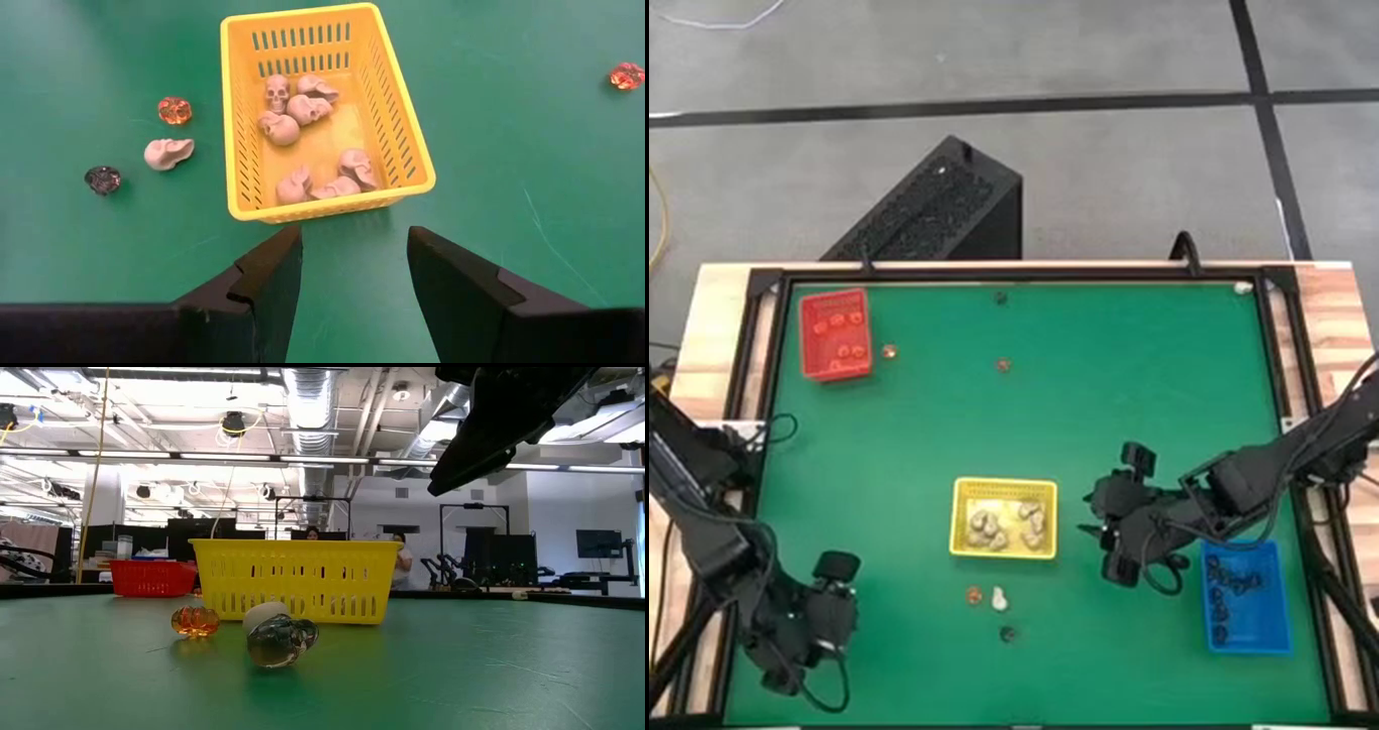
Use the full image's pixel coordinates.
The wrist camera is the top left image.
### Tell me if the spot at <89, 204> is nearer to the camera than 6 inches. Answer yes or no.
no

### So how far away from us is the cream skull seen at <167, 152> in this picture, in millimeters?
Roughly 231 millimeters from the viewpoint.

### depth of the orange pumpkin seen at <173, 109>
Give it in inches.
9.9 inches.

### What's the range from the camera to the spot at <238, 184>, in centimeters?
About 17.9 centimeters from the camera.

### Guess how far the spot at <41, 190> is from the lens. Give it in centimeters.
It's about 24.3 centimeters away.

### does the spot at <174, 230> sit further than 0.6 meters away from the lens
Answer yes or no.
no

